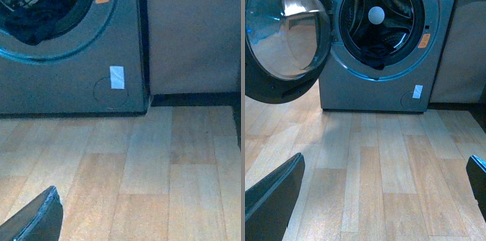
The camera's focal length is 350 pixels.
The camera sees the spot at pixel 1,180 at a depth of 0.964 m.
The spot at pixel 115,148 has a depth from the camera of 1.026 m.
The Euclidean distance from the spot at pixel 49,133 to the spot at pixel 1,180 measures 0.220 m.
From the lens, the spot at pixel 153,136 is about 1.058 m away.
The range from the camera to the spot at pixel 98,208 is 0.843 m.
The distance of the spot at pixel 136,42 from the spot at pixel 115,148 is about 0.317 m.
